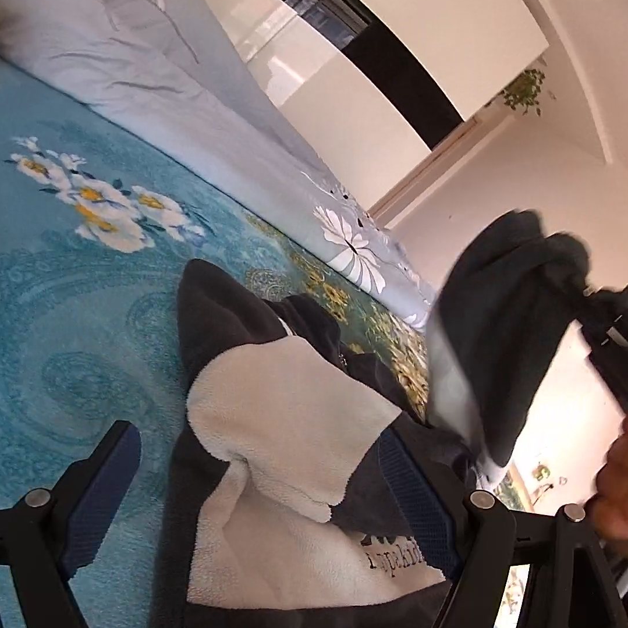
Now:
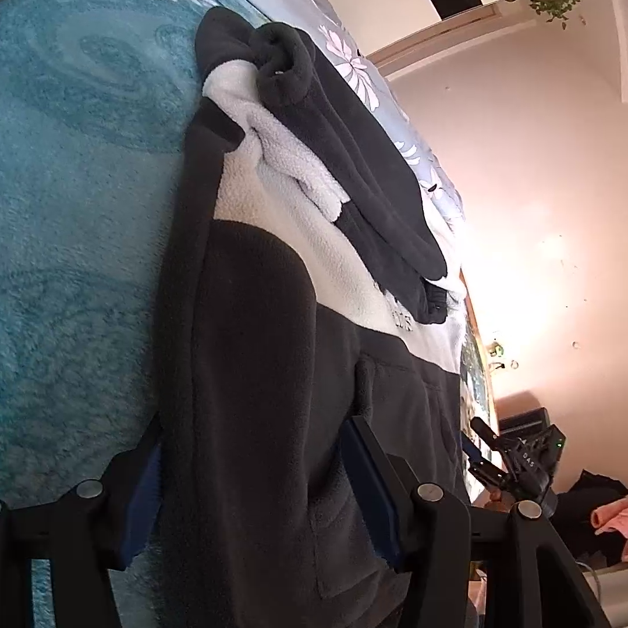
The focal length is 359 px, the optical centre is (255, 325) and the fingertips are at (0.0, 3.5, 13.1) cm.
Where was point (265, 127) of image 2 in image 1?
[249, 457]
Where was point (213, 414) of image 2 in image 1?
out of view
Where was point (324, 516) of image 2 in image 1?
out of view
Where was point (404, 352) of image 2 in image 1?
[406, 602]
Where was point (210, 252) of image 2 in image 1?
out of view
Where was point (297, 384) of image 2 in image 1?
out of view
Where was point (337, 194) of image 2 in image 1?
[326, 503]
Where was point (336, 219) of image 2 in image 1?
[326, 520]
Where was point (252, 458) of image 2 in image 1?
out of view
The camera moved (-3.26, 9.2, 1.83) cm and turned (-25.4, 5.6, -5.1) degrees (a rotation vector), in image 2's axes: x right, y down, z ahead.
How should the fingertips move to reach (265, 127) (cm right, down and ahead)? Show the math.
Match in image 1: (249, 457)
Lens distortion: too large to triangulate
Estimated depth ~ 16.9 cm
Right of the camera ~ 0.5 cm
Down from the camera ~ -10.5 cm
Offset = (right, down, depth) - fingertips = (0.5, -10.5, 16.9) - (0.0, 3.5, 13.1) = (0.5, -14.0, 3.8) cm
Between the fingers? no
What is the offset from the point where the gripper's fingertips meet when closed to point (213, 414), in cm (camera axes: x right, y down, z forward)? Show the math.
Match in image 1: out of view, so can't triangulate
Estimated depth ~ 11.3 cm
Right of the camera = (x - centre x) * depth / focal length = (213 - 255) * 11.3 / 359 = -1.3 cm
Down from the camera = (y - centre y) * depth / focal length = (414 - 325) * 11.3 / 359 = 2.8 cm
Offset = (right, down, depth) - fingertips = (-1.3, 2.8, 11.3) - (0.0, 3.5, 13.1) = (-1.3, -0.7, -1.8) cm
Between the fingers? maybe
